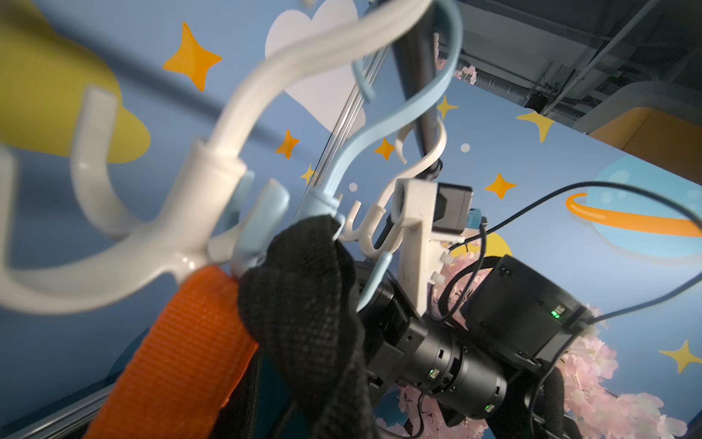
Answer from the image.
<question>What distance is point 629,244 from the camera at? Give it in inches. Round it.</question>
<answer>about 21 inches</answer>
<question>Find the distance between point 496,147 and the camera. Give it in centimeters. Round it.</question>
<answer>about 60 centimeters</answer>
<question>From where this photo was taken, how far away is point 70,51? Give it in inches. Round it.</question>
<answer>about 9 inches</answer>
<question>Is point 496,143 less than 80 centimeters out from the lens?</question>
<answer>yep</answer>
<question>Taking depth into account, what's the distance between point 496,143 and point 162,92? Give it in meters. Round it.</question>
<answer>about 0.67 meters</answer>
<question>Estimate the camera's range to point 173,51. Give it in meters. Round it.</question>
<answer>about 0.30 meters</answer>
